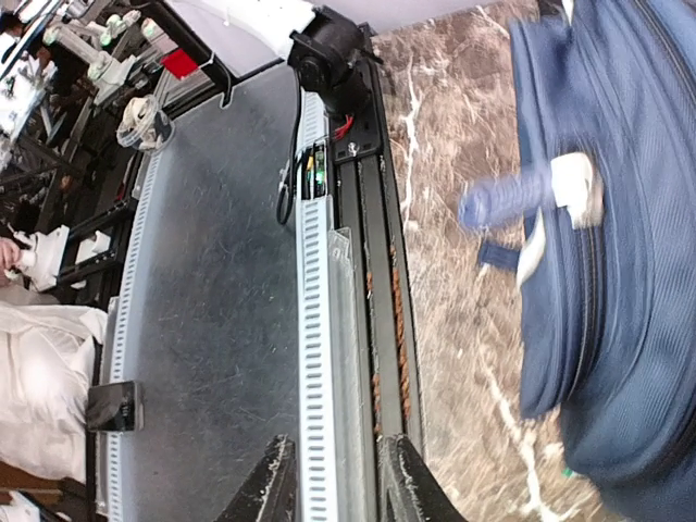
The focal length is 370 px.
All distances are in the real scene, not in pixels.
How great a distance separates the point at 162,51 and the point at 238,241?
0.632 meters

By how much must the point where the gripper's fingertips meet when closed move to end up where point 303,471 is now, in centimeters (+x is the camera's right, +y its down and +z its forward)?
(-3.6, 16.4, 24.9)

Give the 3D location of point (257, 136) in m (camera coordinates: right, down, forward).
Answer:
(-0.129, -0.201, 0.563)

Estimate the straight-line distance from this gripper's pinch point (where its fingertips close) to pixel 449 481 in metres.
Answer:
0.261

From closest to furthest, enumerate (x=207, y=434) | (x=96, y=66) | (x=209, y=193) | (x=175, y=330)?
(x=207, y=434)
(x=175, y=330)
(x=209, y=193)
(x=96, y=66)

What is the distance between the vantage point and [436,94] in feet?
1.466

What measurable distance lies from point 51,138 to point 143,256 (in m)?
3.013

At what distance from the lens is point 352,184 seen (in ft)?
1.469

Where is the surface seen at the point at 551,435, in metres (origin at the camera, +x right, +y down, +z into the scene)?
(0.186, 0.151, 0.264)

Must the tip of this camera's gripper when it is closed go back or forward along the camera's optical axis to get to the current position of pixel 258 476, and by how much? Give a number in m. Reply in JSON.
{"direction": "back", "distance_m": 0.023}

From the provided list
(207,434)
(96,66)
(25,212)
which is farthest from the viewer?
(25,212)

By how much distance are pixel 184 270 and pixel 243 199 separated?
0.138 meters

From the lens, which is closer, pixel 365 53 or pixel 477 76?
pixel 477 76

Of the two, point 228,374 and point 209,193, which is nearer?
point 228,374

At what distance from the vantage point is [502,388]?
0.298 m

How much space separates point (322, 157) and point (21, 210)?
3.555 m

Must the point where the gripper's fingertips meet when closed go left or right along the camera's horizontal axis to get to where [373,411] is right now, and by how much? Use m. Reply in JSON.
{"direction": "right", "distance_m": 0.034}

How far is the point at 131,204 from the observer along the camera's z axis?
2.139 ft

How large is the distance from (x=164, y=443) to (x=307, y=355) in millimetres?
255

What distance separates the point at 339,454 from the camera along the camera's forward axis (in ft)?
1.100

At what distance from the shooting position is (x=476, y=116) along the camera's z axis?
0.409m

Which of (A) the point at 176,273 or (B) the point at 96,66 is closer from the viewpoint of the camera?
(A) the point at 176,273

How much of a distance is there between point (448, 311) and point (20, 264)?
0.912 m

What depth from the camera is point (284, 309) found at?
0.423 metres

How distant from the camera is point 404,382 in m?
0.344

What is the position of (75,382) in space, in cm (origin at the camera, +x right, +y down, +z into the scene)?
(-46.4, 21.2, 52.2)

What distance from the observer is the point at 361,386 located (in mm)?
352
